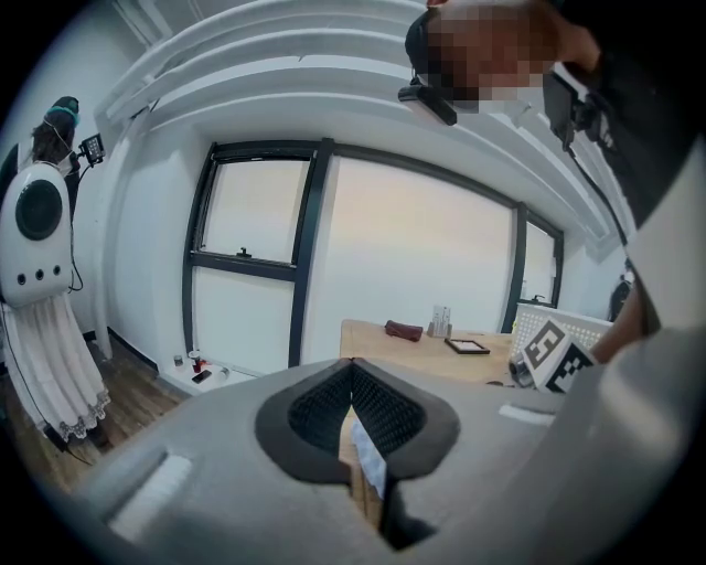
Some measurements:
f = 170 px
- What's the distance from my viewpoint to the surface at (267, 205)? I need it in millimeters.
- 984 mm
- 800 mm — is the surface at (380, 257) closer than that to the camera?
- no
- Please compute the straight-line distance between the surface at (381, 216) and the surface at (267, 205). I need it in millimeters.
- 756 mm
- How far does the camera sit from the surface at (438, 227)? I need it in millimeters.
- 1062 mm
